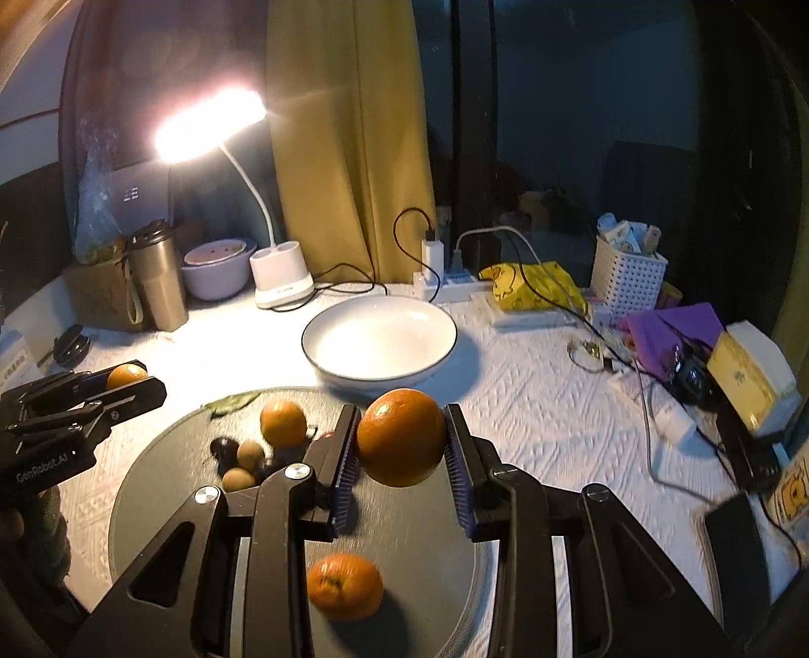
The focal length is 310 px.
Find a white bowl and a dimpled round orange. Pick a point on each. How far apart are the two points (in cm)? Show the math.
White bowl: pixel (363, 343), depth ≈ 37.4 cm
Dimpled round orange: pixel (403, 430), depth ≈ 9.6 cm
Difference across the image ≈ 4.9 cm
Depth difference = 37.4 - 9.6 = 27.8 cm
Distance = sqrt(difference across the image^2 + depth difference^2) = sqrt(4.9^2 + 27.8^2) = 28.2 cm
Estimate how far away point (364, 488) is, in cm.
21.2
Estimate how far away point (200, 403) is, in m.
0.283
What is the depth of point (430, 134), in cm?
44.2
